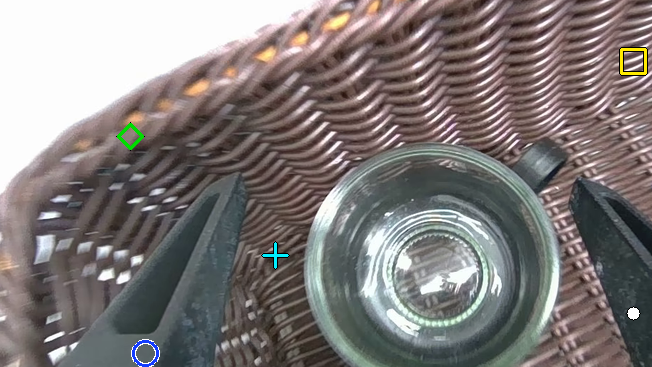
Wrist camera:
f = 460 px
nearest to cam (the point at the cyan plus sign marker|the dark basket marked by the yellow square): the dark basket marked by the yellow square
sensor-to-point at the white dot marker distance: 8.9cm
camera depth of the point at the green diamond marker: 12.6cm
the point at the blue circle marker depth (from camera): 7.3cm
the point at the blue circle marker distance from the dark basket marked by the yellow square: 18.7cm
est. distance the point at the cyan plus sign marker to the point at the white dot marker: 14.5cm
